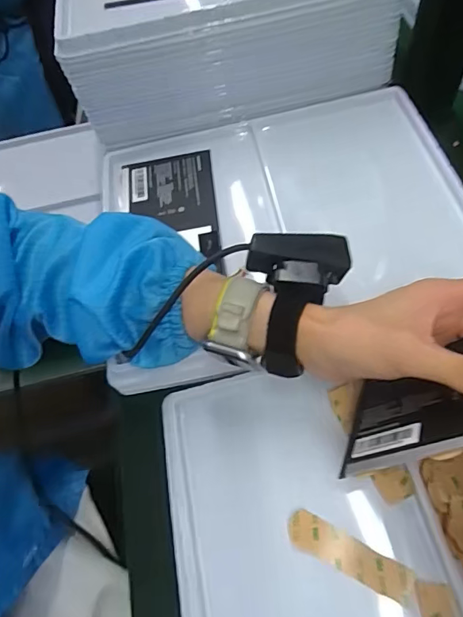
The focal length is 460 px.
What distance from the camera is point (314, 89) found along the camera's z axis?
0.452 metres

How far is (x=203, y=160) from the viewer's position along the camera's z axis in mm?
448

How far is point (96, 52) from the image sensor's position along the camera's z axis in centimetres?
39.0

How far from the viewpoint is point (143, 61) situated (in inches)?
15.87

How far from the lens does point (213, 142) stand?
1.569ft

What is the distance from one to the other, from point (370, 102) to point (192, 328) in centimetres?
31.0

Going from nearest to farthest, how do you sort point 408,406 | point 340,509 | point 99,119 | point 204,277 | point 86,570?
1. point 408,406
2. point 204,277
3. point 340,509
4. point 86,570
5. point 99,119

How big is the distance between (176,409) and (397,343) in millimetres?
190

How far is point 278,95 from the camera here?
45.4 cm

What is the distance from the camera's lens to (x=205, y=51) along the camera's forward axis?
1.312ft

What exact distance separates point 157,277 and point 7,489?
0.196 metres

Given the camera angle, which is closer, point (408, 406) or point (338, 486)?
point (408, 406)

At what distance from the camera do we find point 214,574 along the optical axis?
35.9cm

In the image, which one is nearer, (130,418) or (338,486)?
(338,486)

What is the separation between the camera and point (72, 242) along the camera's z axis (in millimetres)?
332

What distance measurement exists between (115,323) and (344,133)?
332 mm

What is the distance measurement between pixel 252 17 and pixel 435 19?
0.553ft

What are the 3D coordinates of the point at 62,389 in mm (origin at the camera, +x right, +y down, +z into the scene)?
(-380, 175, 1089)

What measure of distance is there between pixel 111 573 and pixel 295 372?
23.8cm

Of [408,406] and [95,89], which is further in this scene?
[95,89]

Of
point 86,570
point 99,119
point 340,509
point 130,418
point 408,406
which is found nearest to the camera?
point 408,406

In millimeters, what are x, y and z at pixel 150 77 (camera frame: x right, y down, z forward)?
(-79, -225, 420)

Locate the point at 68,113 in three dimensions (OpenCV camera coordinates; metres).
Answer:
(-0.367, -0.439, 0.987)
